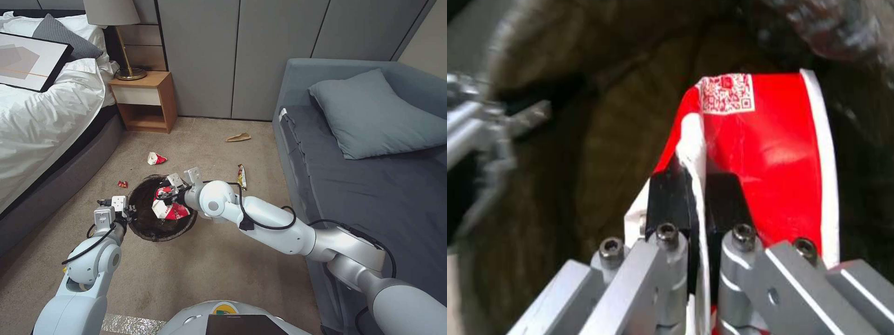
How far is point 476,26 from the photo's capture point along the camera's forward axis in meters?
0.694

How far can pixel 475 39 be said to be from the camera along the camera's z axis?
2.353 ft

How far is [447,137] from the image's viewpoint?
16.6 centimetres

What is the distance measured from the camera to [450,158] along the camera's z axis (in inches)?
6.51

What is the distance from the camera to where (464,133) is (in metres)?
0.171
